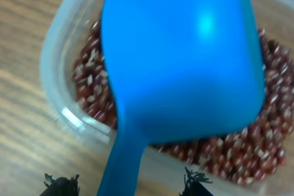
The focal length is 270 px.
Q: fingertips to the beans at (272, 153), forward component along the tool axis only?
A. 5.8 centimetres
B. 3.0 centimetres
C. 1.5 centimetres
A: A
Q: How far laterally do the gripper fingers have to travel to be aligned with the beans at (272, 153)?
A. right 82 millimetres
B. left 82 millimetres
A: A
